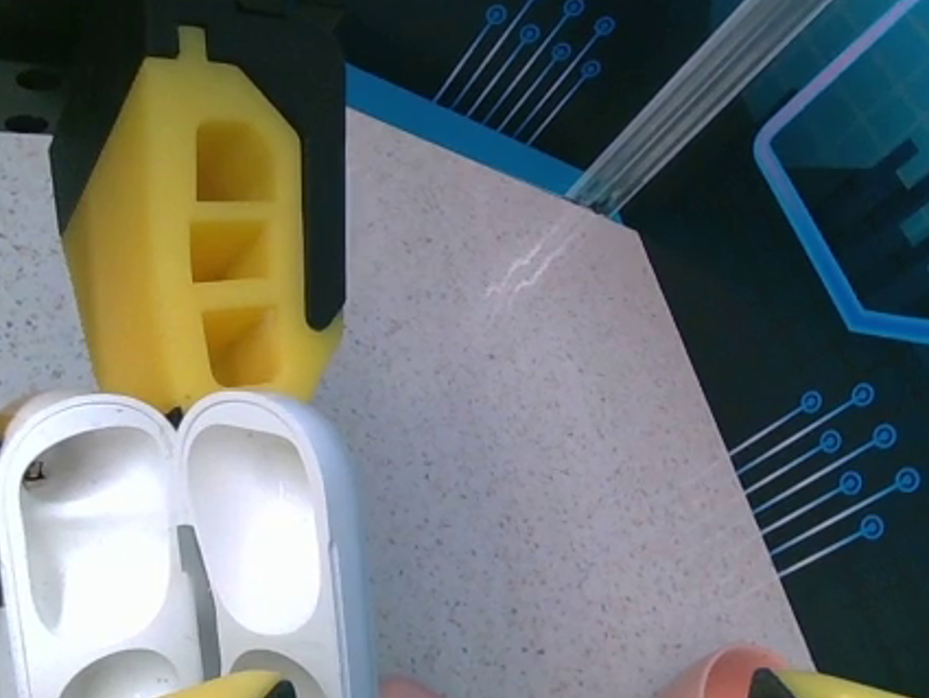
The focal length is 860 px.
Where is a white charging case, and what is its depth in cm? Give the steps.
Position in the image: (125, 615)
Endpoints: (9, 646), (371, 615)
Span in pixels = sqrt((371 - 9)^2 + (646 - 615)^2) = 363 px
True span ≈ 4.0 cm
Distance from the camera = focal length * true span / span in pixels = 860 * 4.0 / 363 = 9.5 cm
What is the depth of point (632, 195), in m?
0.884
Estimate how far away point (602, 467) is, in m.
0.608
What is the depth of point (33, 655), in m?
0.094
